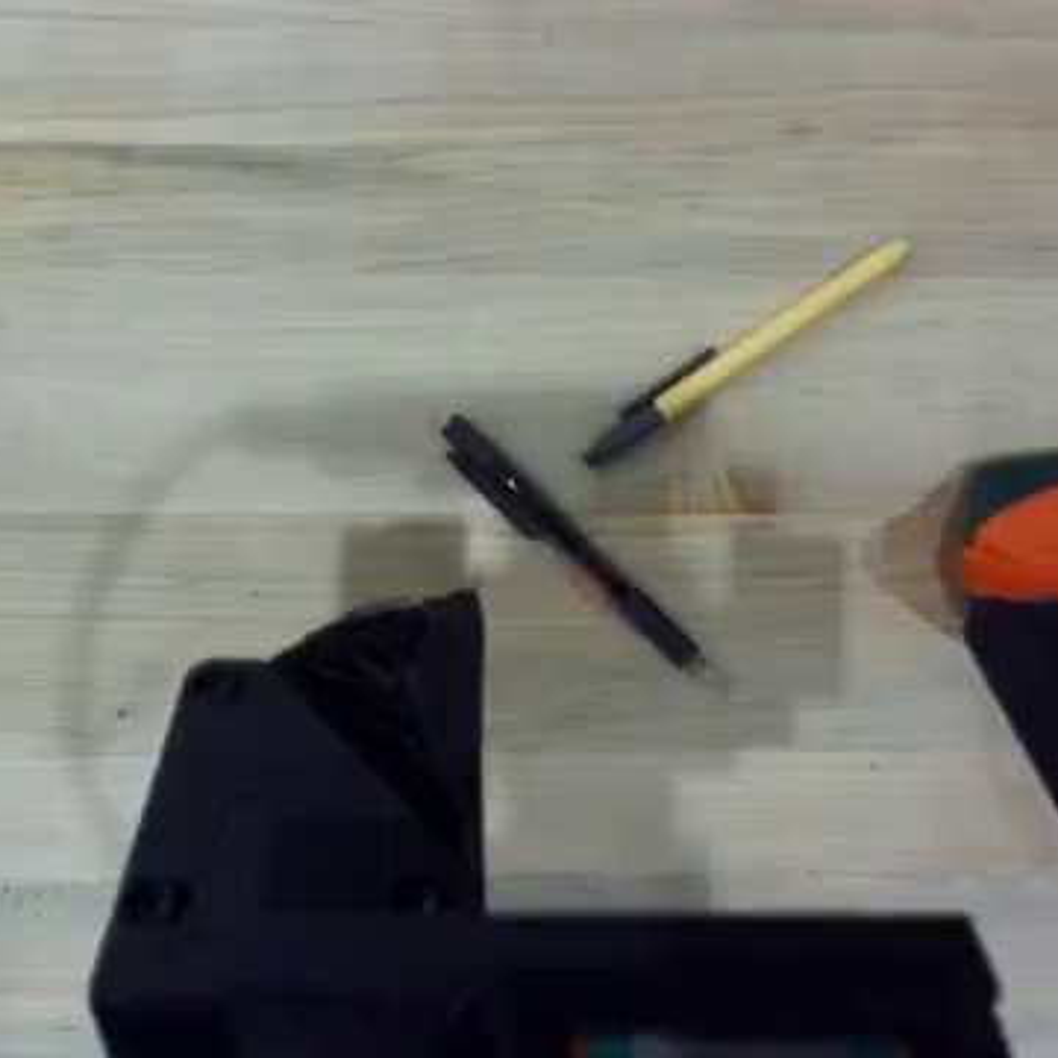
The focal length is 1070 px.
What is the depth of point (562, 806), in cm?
41.1
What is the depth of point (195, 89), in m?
0.399
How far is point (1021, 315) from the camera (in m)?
0.412
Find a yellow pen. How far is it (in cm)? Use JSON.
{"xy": [706, 371], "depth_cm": 40.1}
